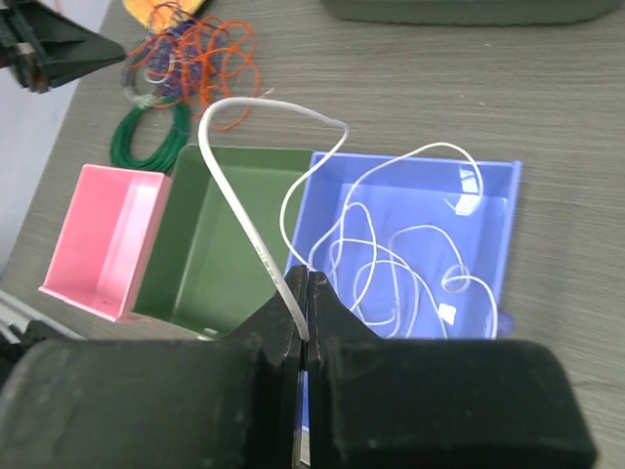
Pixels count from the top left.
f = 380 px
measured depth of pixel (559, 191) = 12.5 inches
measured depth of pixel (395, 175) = 13.5 inches
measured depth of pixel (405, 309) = 13.5 inches
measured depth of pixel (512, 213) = 10.2 inches
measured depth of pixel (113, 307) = 17.8 inches
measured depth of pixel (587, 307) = 11.4 inches
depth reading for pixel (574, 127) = 12.7 inches
